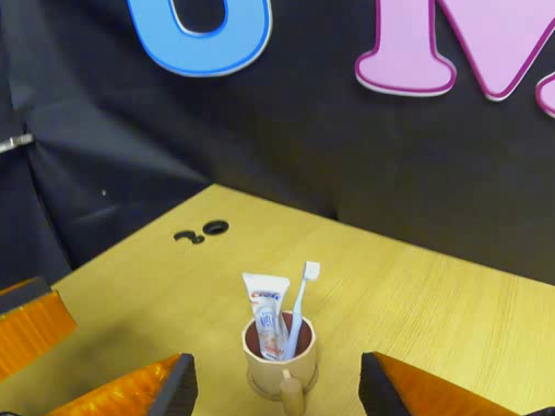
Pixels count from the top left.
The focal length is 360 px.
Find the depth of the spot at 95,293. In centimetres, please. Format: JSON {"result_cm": 56.5}
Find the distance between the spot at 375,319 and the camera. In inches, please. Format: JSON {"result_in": 18.2}
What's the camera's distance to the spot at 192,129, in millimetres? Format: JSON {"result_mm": 659}
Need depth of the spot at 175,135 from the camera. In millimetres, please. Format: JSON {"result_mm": 707}
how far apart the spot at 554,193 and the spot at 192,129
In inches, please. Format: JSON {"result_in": 24.4}
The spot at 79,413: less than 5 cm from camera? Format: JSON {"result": false}
